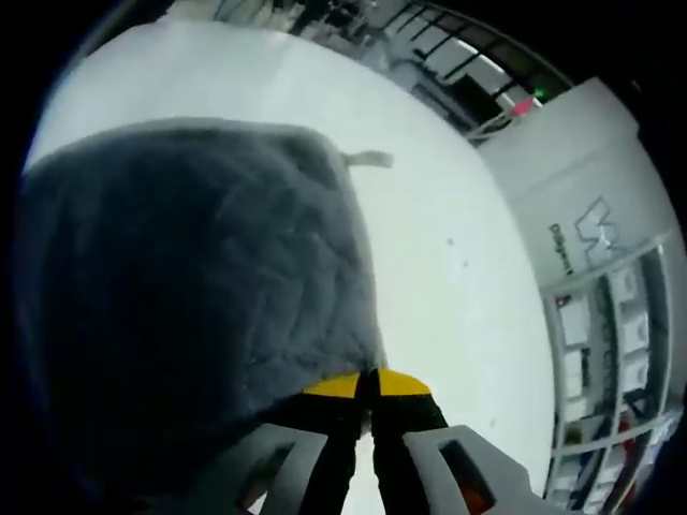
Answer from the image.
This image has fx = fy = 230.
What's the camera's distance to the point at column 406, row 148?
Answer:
About 0.274 meters from the camera.
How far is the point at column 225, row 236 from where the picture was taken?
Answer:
It's 0.085 meters away.
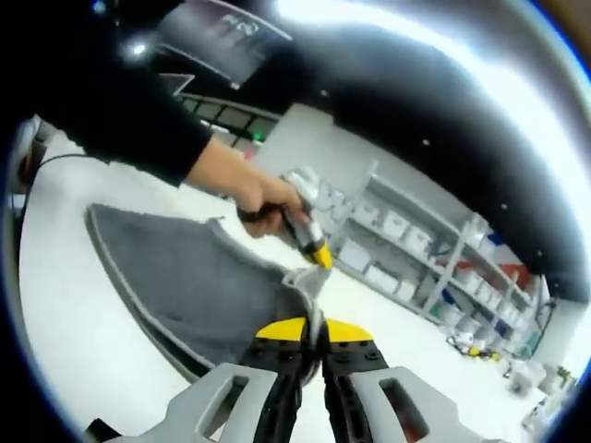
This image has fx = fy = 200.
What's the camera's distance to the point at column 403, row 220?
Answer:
About 2.045 meters from the camera.
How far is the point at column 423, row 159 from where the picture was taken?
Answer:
It's 2.506 meters away.
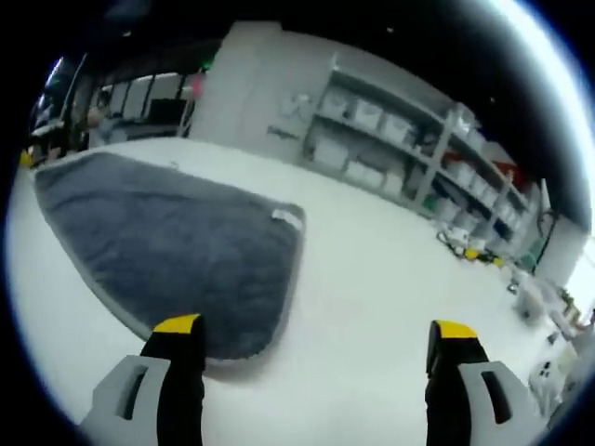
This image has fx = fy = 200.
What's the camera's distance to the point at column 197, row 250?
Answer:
About 0.188 meters from the camera.
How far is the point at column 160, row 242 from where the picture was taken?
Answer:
It's 0.172 meters away.
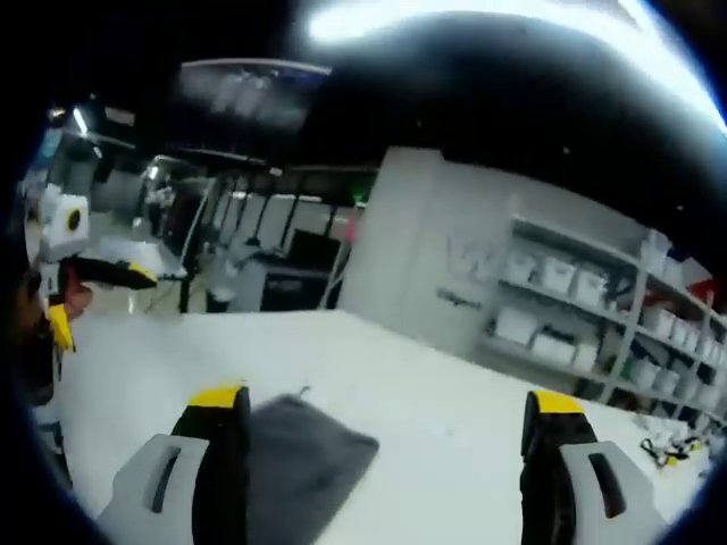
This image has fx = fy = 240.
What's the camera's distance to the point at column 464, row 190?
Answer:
About 2.599 meters from the camera.
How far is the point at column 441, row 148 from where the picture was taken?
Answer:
It's 2.595 meters away.
